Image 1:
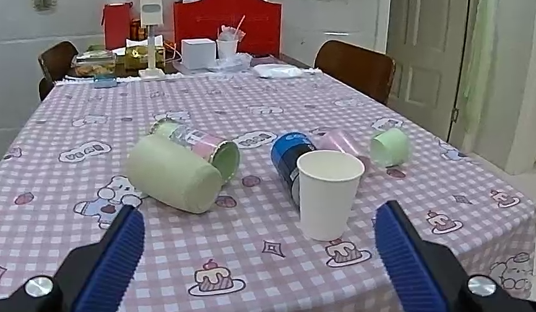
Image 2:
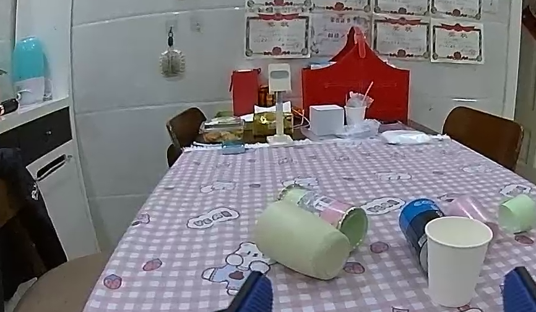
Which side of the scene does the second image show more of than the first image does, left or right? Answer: left
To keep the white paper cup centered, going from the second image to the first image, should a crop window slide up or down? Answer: up
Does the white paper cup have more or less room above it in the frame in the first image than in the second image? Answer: less
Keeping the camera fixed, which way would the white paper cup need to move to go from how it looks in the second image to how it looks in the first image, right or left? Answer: left
